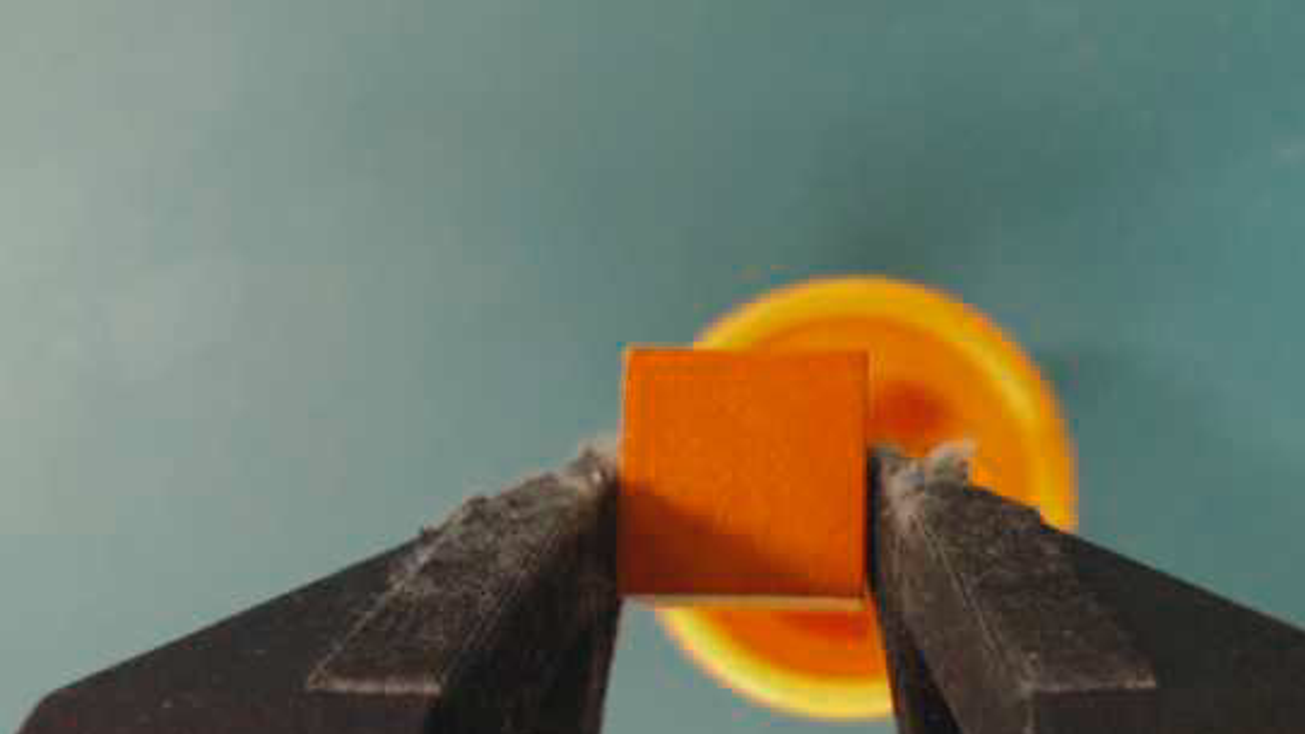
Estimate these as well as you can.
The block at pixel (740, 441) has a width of 2.5 centimeters.
